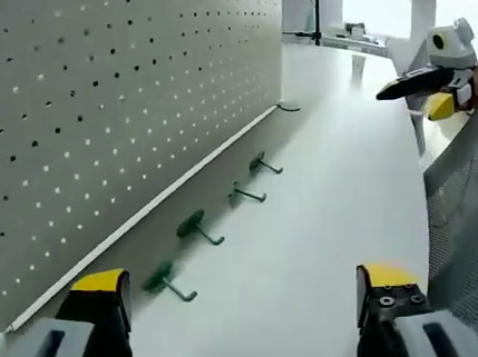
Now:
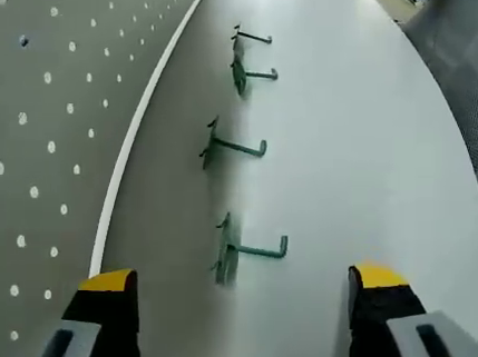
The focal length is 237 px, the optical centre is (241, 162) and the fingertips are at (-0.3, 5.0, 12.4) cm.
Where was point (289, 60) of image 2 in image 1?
[290, 188]
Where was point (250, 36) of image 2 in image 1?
[265, 164]
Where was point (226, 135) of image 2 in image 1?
[204, 226]
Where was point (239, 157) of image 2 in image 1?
[203, 240]
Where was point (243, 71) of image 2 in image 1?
[237, 189]
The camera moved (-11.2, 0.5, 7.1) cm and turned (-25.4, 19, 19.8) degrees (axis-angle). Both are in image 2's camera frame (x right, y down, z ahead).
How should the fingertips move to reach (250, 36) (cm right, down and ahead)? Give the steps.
In image 1: (265, 164)
Lens distortion: large, but it has little effect on this depth
Corrected for the turn = (265, 164) rotated by (25.4, -19, -19.8) degrees = (163, 57)
Parallax in x = 163 - 250 = -87 px
Pixels from centre = 163 - 241 = -78 px
Depth = (focal length * move right - pixels from centre * move ahead) / parallax = (237 * (-11.2) - (-78) * 7.1) / (-87) = (-2654.4 - (-553.8)) / (-87) = -2100.6 / (-87) = 24.1 cm
Right of the camera ~ 1.0 cm
Down from the camera ~ -14.3 cm
Offset = (right, down, depth) - fingertips = (1.0, -14.3, 24.1) - (-0.3, 5.0, 12.4) = (1.3, -19.3, 11.7) cm
If I closed now, would that point be between the fingertips? no
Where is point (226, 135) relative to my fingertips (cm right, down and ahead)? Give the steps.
In image 1: (204, 226)
Lens distortion: small
Corrected for the turn = (204, 226) rotated by (25.4, -19, -19.8) degrees = (127, 145)
Parallax in x = 127 - 226 = -99 px
Pixels from centre = 127 - 241 = -114 px
Depth = (focal length * move right - pixels from centre * move ahead) / parallax = (237 * (-11.2) - (-114) * 7.1) / (-99) = (-2654.4 - (-809.4)) / (-99) = -1845 / (-99) = 18.6 cm
Right of the camera = (x - centre x) * depth / focal length = (226 - 241) * 18.6 / 237 = -1.2 cm
Down from the camera = (y - centre y) * depth / focal length = (135 - 162) * 18.6 / 237 = -2.1 cm
Offset = (right, down, depth) - fingertips = (-1.2, -2.1, 18.6) - (-0.3, 5.0, 12.4) = (-0.9, -7.1, 6.2) cm
If I closed now, would that point be between the fingertips? no
